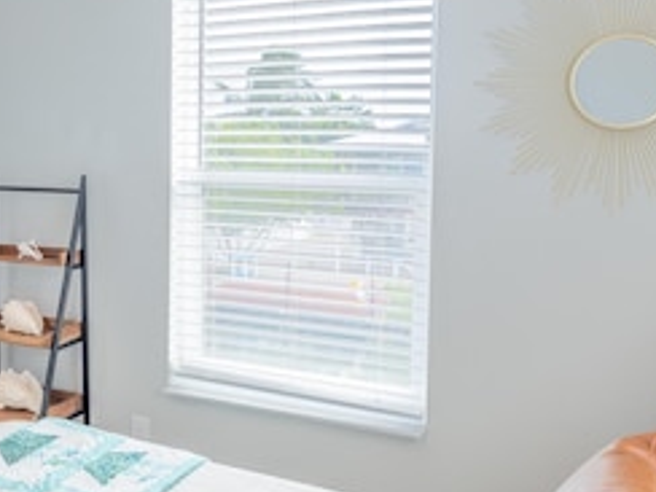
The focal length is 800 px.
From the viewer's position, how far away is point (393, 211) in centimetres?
265

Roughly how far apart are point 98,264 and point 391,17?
4.62 ft

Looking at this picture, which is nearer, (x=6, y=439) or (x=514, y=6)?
(x=6, y=439)

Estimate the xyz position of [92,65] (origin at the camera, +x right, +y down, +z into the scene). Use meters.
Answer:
(-0.89, -0.69, 2.88)

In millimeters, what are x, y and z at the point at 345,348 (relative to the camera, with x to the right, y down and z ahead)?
(37, 334, 2761)

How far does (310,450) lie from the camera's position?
9.18ft

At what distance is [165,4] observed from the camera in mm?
2771

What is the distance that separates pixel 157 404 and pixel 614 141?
1.78 m

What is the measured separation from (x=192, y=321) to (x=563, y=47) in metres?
1.54

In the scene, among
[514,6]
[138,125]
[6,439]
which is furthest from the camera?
[138,125]

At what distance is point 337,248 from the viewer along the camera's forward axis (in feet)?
8.96

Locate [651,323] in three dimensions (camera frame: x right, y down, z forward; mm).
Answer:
(855, 202, 2427)

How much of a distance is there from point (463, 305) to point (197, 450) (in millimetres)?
1105

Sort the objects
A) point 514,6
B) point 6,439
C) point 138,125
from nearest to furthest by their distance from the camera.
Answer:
1. point 6,439
2. point 514,6
3. point 138,125

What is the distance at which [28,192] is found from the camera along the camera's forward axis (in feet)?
9.99

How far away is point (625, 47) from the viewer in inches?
91.9

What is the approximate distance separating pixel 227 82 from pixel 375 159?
0.60m

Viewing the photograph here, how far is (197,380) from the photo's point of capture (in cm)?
295

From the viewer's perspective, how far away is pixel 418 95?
258 cm

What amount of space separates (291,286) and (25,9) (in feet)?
4.95

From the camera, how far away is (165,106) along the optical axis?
281 centimetres

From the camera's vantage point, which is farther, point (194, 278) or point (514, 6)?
point (194, 278)

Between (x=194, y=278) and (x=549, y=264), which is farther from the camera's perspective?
(x=194, y=278)
